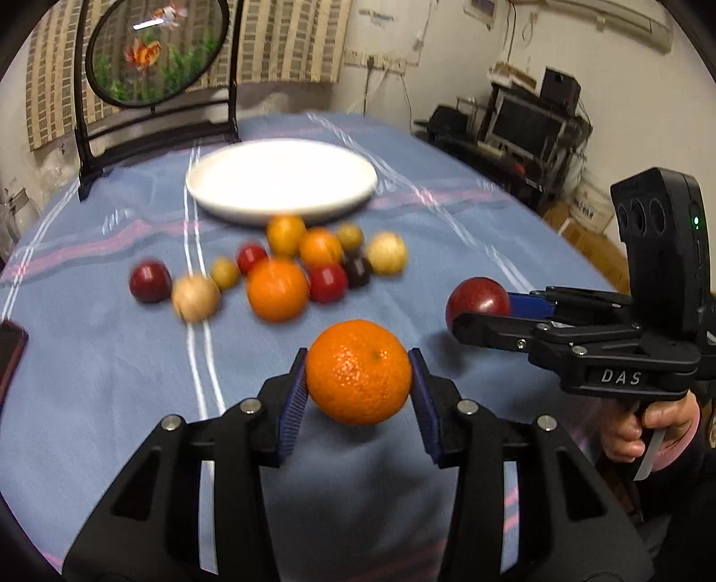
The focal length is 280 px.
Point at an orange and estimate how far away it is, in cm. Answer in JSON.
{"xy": [359, 372], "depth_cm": 9.4}
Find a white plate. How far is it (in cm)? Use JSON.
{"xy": [257, 180], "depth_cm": 35.2}
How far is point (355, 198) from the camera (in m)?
0.290
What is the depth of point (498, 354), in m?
0.199
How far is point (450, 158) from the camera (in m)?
0.559
